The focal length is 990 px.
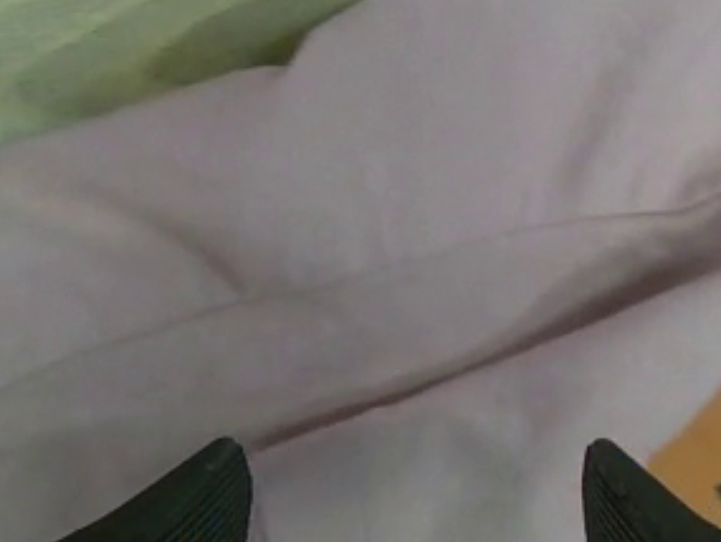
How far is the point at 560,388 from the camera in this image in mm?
191

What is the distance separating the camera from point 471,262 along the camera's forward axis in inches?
7.46

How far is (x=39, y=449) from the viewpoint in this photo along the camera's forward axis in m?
0.180

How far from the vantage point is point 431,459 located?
19.3cm

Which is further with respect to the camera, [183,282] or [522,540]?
[522,540]

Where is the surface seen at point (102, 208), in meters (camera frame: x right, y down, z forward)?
(-0.044, -0.010, 0.175)

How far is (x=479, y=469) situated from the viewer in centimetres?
19.5

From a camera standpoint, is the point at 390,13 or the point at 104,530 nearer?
the point at 104,530

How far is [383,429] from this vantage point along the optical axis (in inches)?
7.53

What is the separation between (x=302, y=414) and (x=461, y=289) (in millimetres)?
39

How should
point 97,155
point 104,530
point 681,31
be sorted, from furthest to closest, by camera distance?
point 681,31 → point 97,155 → point 104,530

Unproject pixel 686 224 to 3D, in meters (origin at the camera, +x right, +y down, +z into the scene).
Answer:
(0.067, -0.010, 0.200)

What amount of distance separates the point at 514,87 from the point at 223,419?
0.083 metres

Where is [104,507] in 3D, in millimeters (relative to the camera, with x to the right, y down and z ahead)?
(-47, 44, 184)

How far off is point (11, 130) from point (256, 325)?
0.178 feet

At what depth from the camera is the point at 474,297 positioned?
0.626 feet

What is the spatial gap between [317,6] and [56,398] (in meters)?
0.085

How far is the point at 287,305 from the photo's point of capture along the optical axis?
0.601 feet

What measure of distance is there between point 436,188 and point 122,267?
0.058 metres

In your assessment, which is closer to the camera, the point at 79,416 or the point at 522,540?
the point at 79,416

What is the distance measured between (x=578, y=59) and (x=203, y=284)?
0.273 feet

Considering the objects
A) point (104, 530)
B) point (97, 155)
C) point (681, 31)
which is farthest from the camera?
point (681, 31)

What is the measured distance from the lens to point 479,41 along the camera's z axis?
0.186 metres
